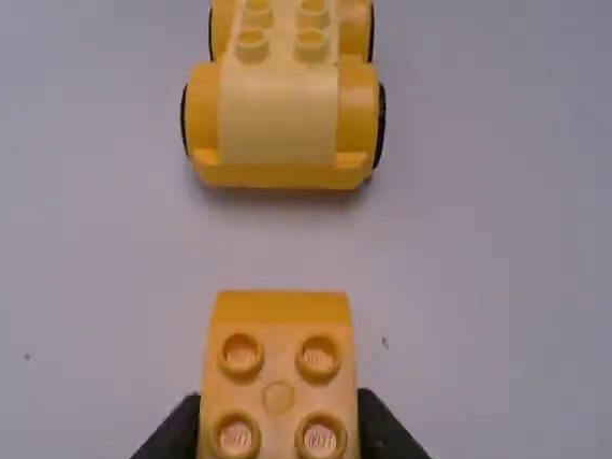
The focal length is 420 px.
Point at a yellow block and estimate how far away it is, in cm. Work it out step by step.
Position in the image: (279, 434)
Edges: (202, 403), (355, 403)
Size in the image = 355 - 202 = 153 px
Real size: about 3.0 cm
Depth = focal length * real size / size in the image = 420 * 3.0 / 153 = 8.2 cm
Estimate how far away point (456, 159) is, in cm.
14.5
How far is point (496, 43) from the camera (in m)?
0.18
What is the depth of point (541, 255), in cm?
12.4
